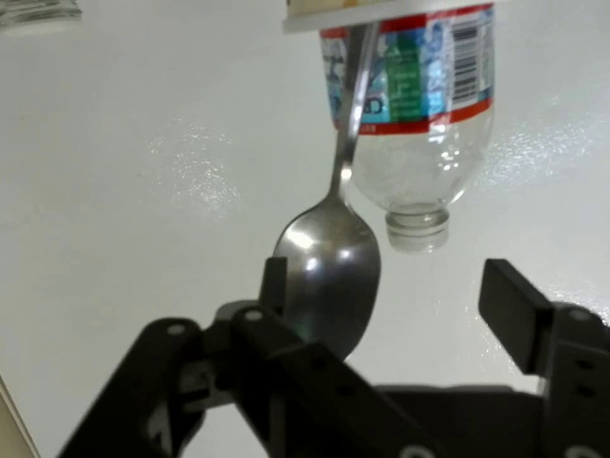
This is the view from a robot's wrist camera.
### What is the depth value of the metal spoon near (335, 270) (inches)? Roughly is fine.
6 in

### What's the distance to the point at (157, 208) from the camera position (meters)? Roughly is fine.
0.40 m

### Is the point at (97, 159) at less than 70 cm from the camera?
Yes

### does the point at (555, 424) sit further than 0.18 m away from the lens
No

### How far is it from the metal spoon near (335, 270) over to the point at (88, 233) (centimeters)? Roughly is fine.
33 cm

